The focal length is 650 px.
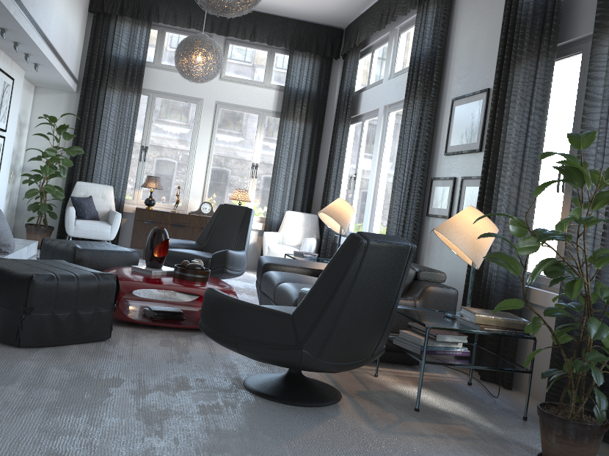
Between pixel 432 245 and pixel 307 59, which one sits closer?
pixel 432 245

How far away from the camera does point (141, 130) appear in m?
8.09

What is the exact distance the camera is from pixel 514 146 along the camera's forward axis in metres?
4.02

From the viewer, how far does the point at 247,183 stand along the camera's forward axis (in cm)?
843

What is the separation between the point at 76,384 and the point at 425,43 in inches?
166

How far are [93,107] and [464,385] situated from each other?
5782mm

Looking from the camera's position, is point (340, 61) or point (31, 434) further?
point (340, 61)

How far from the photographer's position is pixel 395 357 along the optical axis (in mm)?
4099

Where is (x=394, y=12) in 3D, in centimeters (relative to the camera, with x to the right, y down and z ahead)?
(91, -218, 650)

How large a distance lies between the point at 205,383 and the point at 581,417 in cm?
161

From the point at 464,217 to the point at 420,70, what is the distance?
8.58ft

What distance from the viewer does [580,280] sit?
2.55 meters

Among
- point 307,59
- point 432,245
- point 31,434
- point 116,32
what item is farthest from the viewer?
point 307,59

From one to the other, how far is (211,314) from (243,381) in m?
0.40

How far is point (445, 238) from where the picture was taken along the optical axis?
3735mm

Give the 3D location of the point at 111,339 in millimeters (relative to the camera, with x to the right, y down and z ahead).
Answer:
(-1085, 622, 3672)

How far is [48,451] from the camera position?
2.10 m

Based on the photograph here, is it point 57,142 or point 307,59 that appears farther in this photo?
point 307,59

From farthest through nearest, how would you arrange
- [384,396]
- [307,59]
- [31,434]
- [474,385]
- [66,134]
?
[307,59]
[66,134]
[474,385]
[384,396]
[31,434]

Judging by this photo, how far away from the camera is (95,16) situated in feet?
25.4

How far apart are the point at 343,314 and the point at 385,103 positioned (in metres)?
4.48

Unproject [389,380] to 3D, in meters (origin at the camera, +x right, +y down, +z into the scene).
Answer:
(0.47, 0.84, 3.66)

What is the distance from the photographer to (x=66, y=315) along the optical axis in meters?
3.36
